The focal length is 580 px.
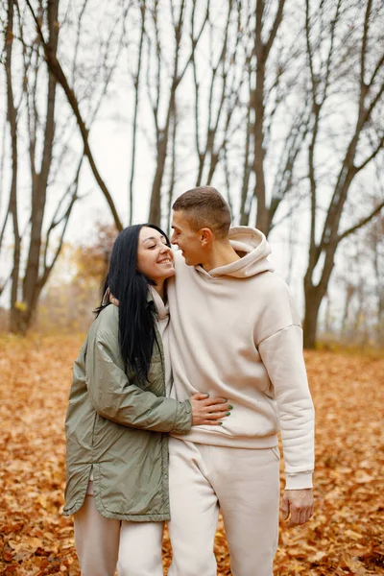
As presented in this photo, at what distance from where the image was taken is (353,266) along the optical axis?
130ft

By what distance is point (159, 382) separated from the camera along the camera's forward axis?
283 cm

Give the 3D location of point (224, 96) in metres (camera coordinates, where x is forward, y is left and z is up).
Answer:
(12.32, -0.68, 4.06)

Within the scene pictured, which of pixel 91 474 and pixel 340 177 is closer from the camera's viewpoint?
pixel 91 474

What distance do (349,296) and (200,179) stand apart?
30404mm

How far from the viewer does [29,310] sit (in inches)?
609

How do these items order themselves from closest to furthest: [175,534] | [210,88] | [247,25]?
[175,534], [247,25], [210,88]

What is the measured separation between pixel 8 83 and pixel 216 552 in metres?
11.1

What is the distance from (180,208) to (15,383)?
8050mm

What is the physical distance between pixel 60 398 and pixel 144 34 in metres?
6.90

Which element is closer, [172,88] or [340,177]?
[172,88]

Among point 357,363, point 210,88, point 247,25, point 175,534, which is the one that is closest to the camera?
point 175,534

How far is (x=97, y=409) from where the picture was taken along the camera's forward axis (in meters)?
2.68

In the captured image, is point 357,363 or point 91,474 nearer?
point 91,474

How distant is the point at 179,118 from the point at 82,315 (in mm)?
15598

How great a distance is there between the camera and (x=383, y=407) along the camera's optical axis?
9945 mm

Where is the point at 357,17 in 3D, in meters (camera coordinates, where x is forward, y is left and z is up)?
(8.60, -2.45, 4.00)

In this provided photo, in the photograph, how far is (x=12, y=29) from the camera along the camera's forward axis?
5062 millimetres

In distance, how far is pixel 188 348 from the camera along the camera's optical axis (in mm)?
2834

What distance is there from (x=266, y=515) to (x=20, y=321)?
13.3 meters

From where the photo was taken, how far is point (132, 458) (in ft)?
8.86

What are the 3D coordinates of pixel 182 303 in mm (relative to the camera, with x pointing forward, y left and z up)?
(2896, 45, -79)

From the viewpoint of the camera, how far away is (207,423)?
8.95 ft
